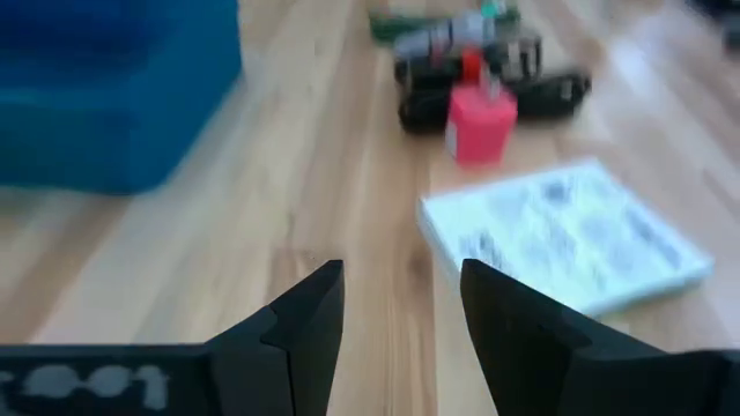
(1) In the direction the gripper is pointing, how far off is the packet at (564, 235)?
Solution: 3.1 in
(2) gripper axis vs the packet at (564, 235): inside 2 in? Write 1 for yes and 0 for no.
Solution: 0
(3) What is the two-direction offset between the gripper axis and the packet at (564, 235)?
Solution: 3.4 in to the right; 0.8 in down
